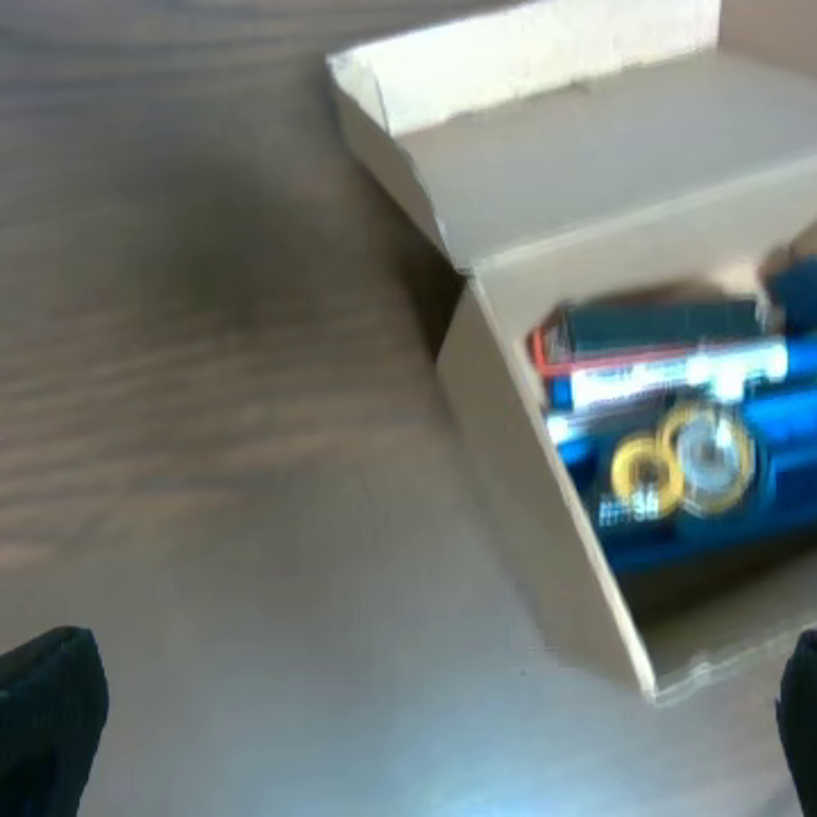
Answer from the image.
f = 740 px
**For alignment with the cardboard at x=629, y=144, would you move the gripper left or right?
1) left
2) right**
2

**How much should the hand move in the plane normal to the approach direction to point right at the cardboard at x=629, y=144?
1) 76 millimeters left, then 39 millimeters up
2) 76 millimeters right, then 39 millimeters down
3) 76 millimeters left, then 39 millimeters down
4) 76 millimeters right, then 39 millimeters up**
4

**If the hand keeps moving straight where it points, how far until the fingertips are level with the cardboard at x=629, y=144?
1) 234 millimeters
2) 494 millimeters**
1

